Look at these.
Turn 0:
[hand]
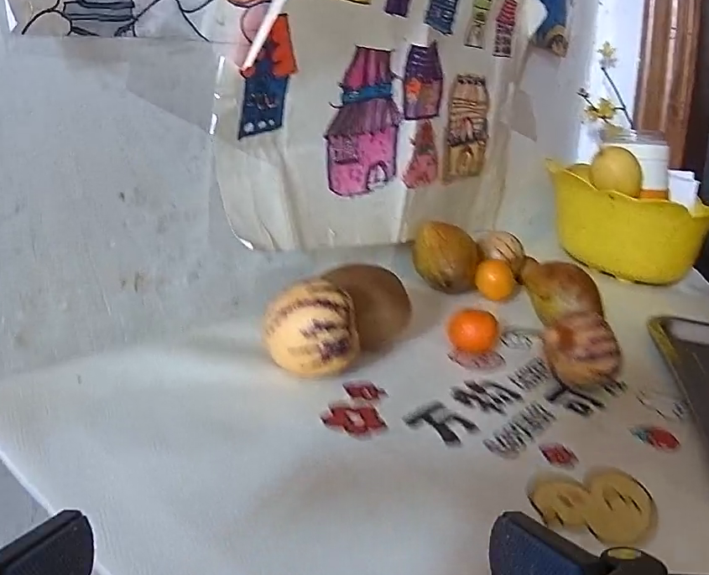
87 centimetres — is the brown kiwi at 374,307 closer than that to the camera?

yes

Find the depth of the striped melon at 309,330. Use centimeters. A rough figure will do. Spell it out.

thirty-one centimetres

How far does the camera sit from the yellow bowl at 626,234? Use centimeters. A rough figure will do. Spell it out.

sixty centimetres

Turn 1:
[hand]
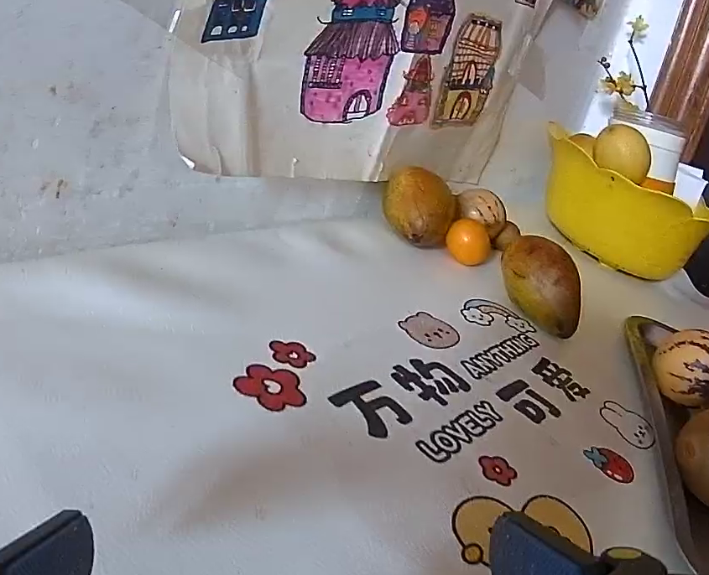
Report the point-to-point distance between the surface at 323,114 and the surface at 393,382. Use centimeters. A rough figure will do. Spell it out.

nineteen centimetres

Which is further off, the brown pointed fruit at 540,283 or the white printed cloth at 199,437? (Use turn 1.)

the brown pointed fruit

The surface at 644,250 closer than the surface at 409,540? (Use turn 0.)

no

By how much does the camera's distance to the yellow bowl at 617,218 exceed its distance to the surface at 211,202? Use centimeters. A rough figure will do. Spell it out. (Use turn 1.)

nineteen centimetres

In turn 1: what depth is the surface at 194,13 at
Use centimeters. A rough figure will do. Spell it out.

twenty-nine centimetres

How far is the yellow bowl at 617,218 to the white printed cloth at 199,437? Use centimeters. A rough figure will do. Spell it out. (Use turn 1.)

forty-seven centimetres

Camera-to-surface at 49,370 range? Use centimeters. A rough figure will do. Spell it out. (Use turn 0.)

twenty-nine centimetres

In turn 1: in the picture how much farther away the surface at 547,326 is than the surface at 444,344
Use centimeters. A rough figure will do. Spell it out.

five centimetres

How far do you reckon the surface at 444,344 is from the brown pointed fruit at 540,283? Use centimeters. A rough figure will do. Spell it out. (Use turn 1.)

nine centimetres

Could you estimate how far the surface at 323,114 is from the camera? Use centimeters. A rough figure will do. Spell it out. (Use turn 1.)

thirty-nine centimetres

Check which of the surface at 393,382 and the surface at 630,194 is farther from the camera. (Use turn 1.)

the surface at 630,194

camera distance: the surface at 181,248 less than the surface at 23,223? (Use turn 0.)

no

